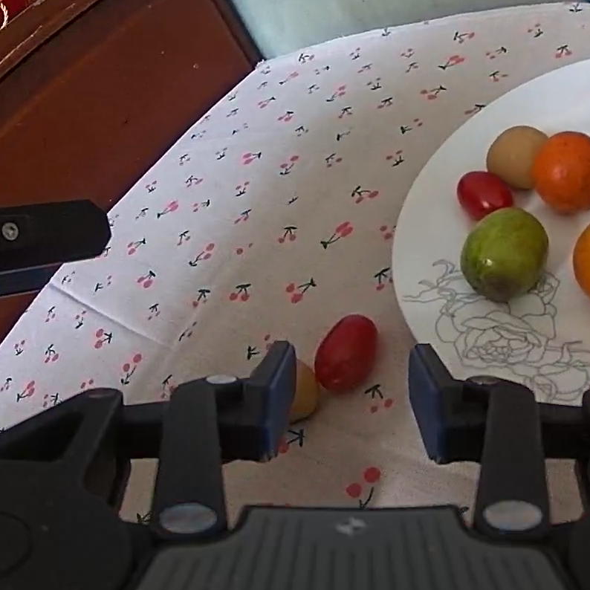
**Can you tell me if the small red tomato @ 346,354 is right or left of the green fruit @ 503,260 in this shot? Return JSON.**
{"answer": "left"}

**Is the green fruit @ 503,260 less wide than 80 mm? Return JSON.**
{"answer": true}

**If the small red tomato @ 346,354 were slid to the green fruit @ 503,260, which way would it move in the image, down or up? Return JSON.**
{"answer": "up"}

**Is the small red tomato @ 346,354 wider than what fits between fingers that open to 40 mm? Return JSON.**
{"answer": false}

